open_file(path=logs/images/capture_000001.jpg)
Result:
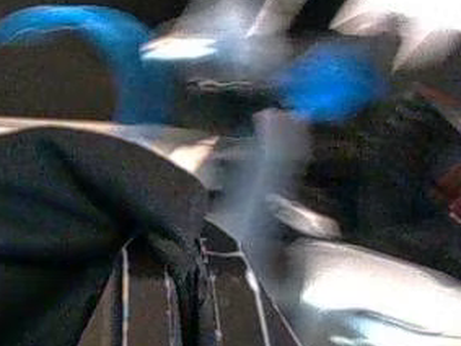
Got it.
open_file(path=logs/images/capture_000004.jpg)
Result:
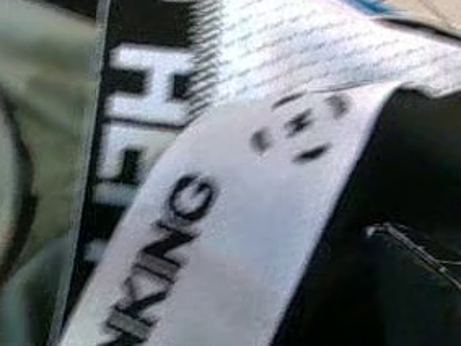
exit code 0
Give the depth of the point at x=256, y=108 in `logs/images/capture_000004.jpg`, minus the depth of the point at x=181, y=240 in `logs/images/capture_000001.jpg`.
4.9 centimeters

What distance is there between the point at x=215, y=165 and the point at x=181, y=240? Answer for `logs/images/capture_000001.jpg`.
6.8 centimeters

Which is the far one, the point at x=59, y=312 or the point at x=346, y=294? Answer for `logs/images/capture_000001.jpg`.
the point at x=346, y=294

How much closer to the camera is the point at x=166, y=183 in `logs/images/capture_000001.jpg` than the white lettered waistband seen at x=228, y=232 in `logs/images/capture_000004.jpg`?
2.8 centimeters

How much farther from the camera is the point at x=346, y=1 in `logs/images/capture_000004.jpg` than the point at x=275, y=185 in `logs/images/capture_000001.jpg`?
3.1 centimeters

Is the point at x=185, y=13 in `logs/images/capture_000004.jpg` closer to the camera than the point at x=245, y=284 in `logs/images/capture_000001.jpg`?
no

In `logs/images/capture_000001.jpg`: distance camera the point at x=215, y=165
15.3 centimeters

